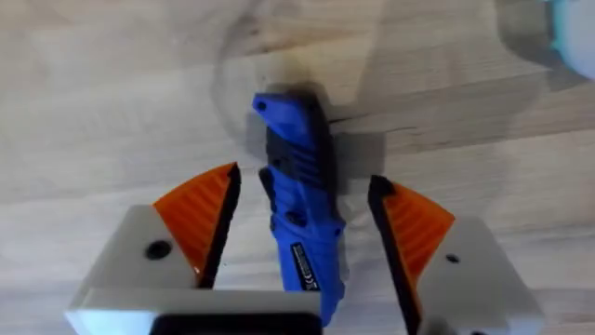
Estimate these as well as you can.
Prompt: Which one is less deep in the scene, the surface at [41, 232] or the surface at [71, 69]?
A: the surface at [41, 232] B: the surface at [71, 69]
Response: B

Prompt: Which one is less deep in the scene, the surface at [30, 207] or the surface at [104, 68]?
A: the surface at [104, 68] B: the surface at [30, 207]
Response: A

Prompt: Could you estimate how far the surface at [345, 235] is from the camera?
A: 52.8 cm B: 16.2 cm C: 95.2 cm D: 29.3 cm
Response: D

Prompt: What's the depth to the surface at [97, 198]?
A: 30.5 cm B: 13.9 cm
Response: A

Prompt: Let me know the depth of the surface at [558, 318].
A: 19.0 cm B: 7.6 cm C: 12.0 cm D: 30.2 cm
Response: D

